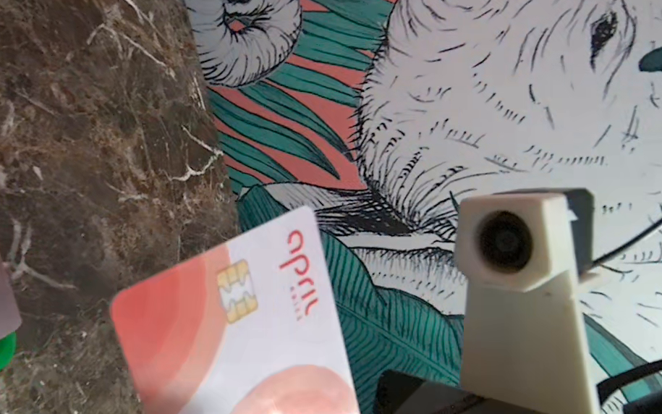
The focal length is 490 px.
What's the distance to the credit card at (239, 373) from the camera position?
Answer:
approx. 9.3 centimetres
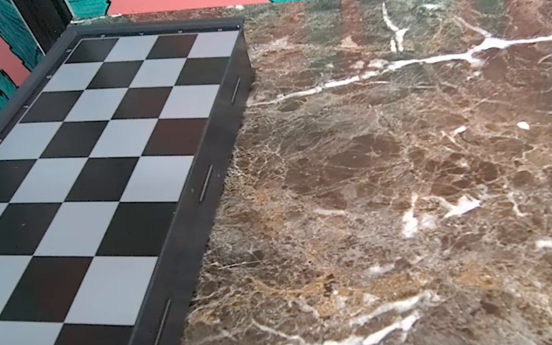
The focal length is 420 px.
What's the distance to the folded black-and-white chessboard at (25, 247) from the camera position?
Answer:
approx. 18.9 centimetres
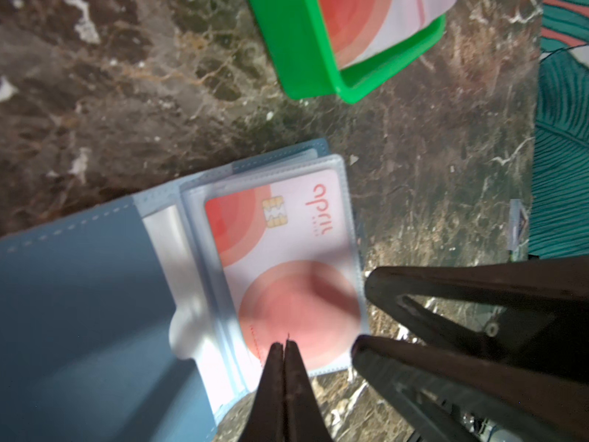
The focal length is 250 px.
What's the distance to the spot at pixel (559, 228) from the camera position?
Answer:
approx. 48.5 centimetres
